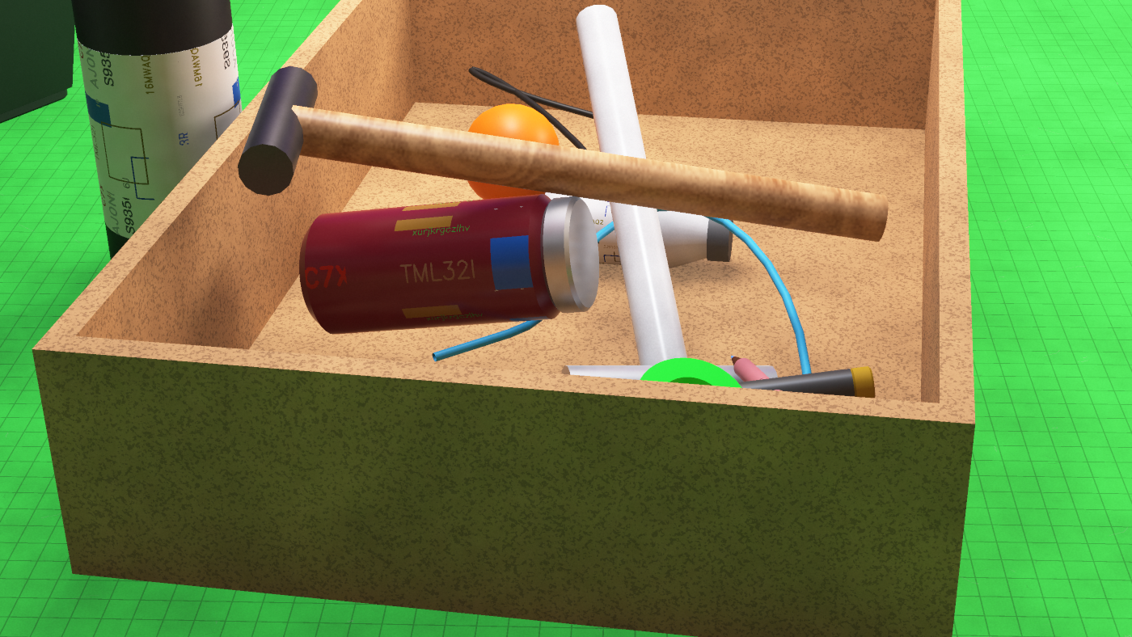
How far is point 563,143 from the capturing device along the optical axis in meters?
1.27

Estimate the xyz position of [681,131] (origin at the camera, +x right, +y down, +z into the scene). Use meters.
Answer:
(0.082, -0.133, 1.287)

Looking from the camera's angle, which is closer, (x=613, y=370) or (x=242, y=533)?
(x=242, y=533)

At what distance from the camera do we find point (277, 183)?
2.869 feet

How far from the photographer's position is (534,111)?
109.9cm

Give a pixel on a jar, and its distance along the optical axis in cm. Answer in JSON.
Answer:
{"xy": [449, 264], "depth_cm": 92.4}

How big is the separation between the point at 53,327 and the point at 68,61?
0.60 meters

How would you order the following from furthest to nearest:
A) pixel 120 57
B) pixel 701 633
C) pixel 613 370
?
pixel 120 57 → pixel 613 370 → pixel 701 633

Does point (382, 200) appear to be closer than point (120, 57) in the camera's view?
No

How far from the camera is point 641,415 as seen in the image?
74.5cm

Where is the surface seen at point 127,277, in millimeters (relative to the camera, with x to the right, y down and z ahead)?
(-205, -19, 845)

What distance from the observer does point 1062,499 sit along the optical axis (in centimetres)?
88.2

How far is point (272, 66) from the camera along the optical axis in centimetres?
142.2

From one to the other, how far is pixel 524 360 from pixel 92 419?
278 millimetres

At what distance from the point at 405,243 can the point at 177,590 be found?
21.5 centimetres

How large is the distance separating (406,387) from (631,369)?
0.19 meters

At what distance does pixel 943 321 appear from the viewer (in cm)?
79.3

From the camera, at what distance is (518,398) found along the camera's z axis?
0.75m
